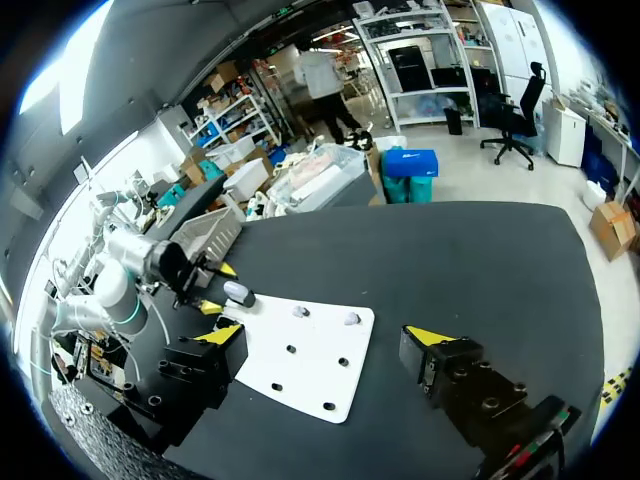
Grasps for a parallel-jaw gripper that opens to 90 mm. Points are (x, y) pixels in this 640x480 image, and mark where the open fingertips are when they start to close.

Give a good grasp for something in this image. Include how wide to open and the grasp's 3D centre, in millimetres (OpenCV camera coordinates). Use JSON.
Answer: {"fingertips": [[236, 308], [247, 285]], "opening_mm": 47, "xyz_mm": [-146, 81, 347]}

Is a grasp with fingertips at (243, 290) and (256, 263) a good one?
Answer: No

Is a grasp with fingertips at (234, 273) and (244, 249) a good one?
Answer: No

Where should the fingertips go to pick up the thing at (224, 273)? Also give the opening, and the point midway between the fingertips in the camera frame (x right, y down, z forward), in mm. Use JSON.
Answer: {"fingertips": [[223, 283], [233, 264]], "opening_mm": 46, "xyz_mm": [-189, 45, 386]}

